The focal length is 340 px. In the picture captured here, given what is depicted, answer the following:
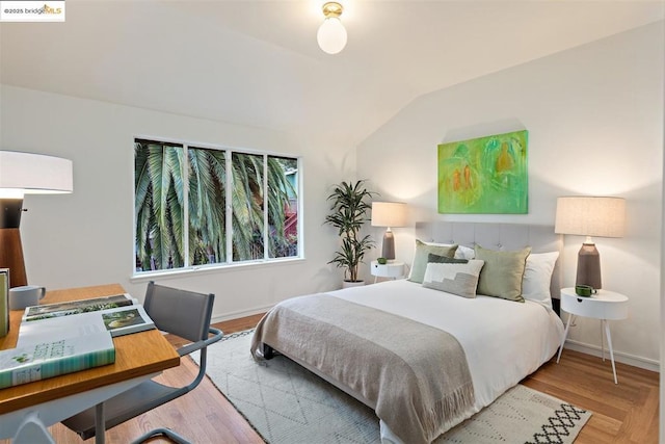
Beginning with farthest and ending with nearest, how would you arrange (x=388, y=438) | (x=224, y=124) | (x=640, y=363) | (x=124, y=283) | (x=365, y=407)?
(x=224, y=124) > (x=124, y=283) > (x=640, y=363) > (x=365, y=407) > (x=388, y=438)

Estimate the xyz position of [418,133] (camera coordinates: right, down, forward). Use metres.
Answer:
(1.06, -1.10, 4.25)

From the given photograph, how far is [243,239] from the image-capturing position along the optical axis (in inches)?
167

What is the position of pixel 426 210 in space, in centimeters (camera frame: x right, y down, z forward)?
(114, -14, 416)

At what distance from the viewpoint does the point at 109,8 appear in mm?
2393

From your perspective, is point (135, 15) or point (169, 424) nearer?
point (169, 424)

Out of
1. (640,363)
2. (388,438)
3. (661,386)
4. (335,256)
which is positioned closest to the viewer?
(661,386)

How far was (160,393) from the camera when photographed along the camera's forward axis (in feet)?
4.82

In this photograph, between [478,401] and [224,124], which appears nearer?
[478,401]

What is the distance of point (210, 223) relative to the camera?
13.0 feet

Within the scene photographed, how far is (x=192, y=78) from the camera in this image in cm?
315

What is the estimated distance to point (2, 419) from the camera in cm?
78

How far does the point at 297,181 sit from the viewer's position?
4637mm

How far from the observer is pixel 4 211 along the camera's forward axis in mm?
1498

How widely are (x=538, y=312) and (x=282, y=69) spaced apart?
122 inches

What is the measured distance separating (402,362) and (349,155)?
146 inches

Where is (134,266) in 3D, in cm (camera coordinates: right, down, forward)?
(-196, 44, 339)

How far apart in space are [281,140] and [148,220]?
71.2 inches

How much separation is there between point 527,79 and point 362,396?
3.18 meters

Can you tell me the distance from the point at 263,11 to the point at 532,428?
324cm

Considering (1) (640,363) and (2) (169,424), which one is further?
(1) (640,363)

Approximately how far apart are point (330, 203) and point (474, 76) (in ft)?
7.66

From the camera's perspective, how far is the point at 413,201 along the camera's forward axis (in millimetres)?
4316
